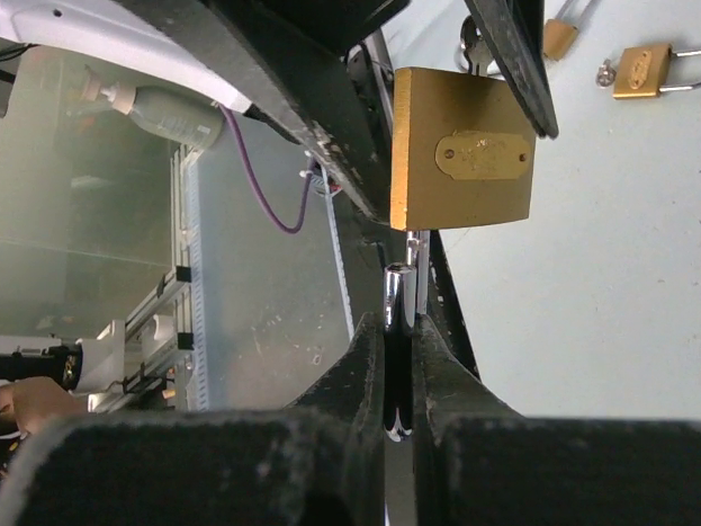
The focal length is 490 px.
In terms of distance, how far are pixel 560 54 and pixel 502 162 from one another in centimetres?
27.7

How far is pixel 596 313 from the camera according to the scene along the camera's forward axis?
0.326 m

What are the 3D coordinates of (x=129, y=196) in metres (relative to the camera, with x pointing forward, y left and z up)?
(1.597, 0.684, 0.208)

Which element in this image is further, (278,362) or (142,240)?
(142,240)

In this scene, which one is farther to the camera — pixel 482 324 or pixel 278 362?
pixel 278 362

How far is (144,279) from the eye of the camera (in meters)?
1.741

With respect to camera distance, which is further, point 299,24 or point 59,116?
point 59,116

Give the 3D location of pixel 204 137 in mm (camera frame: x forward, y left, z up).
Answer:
(871, 250, 217)

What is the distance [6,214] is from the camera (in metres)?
1.453

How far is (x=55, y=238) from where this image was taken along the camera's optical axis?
5.076 ft

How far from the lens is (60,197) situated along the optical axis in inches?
58.87

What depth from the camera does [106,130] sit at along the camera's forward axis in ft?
4.828

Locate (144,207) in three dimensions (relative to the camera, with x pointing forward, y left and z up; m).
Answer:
(1.636, 0.656, 0.177)

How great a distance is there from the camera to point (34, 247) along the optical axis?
1.529 m

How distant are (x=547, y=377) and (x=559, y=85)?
234 millimetres

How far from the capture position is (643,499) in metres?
0.029

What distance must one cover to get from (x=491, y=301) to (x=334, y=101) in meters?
0.267

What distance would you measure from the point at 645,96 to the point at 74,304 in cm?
175.6

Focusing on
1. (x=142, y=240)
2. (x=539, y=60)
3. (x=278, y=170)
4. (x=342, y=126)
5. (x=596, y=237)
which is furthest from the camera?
(x=142, y=240)

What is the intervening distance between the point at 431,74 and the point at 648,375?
25.9 cm

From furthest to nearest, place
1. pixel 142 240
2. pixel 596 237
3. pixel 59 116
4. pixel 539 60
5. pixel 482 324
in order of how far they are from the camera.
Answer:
1. pixel 142 240
2. pixel 59 116
3. pixel 482 324
4. pixel 596 237
5. pixel 539 60

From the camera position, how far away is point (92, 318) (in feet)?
5.637

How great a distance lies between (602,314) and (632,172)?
0.103m
